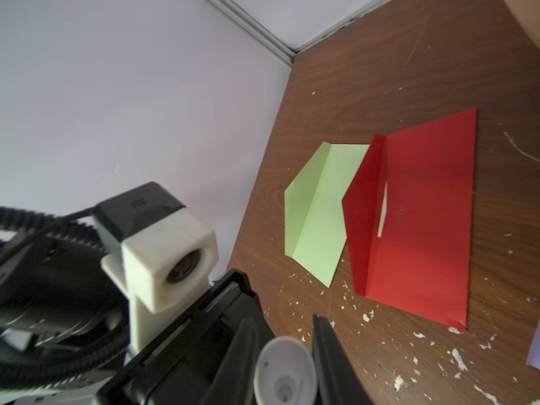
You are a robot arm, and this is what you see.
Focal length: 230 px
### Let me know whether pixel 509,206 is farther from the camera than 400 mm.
No.

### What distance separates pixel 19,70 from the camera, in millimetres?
462 mm, roughly.

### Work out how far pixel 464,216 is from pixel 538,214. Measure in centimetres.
Around 5.5 cm, point to point.

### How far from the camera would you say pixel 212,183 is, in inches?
Close to 26.5 in.

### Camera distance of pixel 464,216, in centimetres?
It's 24.5 cm away.

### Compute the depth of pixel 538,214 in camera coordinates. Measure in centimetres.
Estimated at 20.0 cm.

